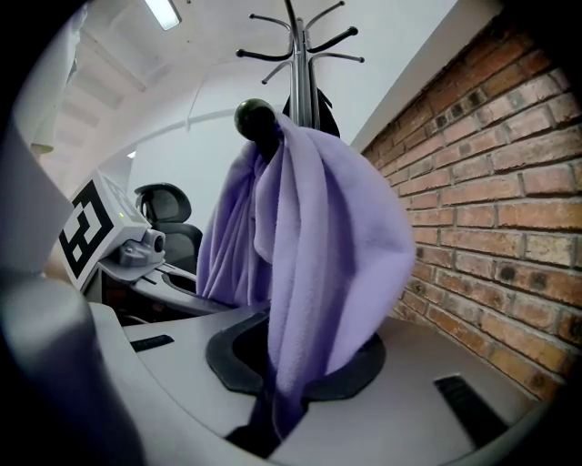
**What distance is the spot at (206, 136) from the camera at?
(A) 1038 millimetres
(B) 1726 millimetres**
(A) 1038 millimetres

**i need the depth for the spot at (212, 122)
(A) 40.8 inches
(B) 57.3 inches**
(A) 40.8 inches

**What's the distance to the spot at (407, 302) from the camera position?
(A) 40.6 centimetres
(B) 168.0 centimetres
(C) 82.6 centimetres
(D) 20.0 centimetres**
(A) 40.6 centimetres

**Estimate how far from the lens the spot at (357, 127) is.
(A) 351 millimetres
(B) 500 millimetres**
(B) 500 millimetres

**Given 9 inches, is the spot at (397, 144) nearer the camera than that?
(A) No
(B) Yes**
(A) No

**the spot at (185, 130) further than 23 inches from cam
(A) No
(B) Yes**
(B) Yes

